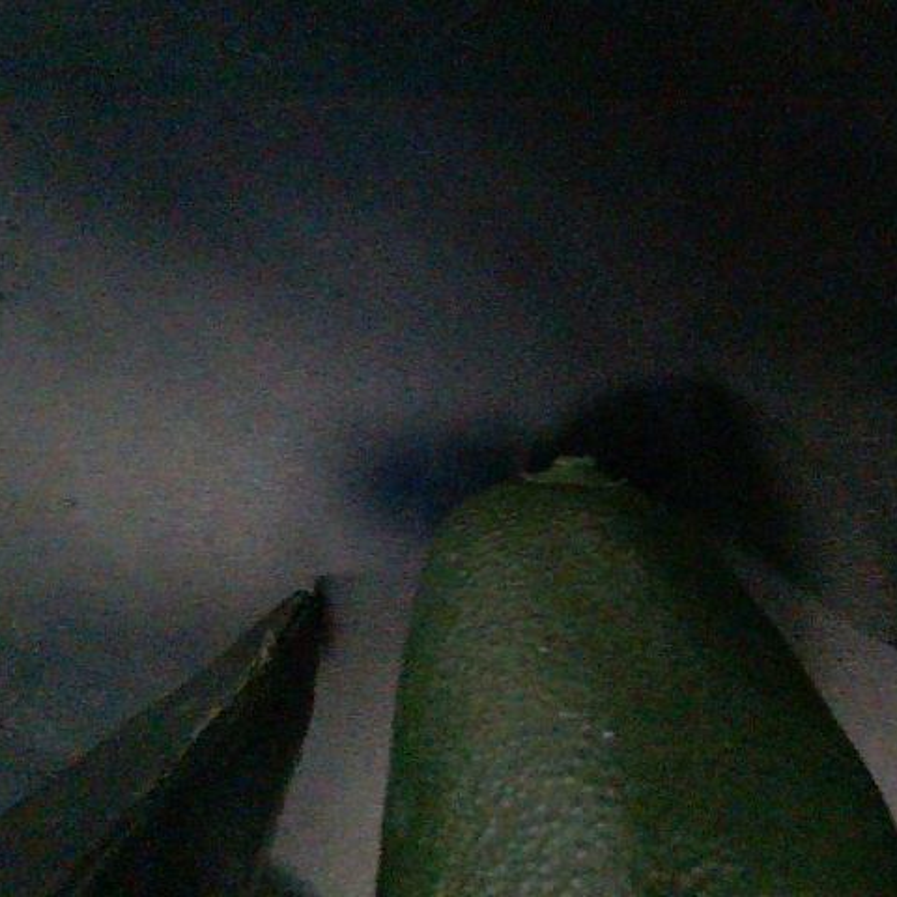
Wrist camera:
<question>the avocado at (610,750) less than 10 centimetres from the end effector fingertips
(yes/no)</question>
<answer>Yes</answer>
